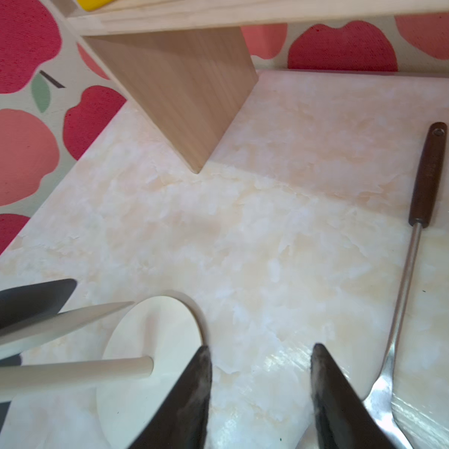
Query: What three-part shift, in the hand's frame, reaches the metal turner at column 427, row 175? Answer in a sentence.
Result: The hand-frame displacement from the fingertips to the metal turner at column 427, row 175 is 16.7 cm to the right, 1.0 cm up and 18.1 cm forward.
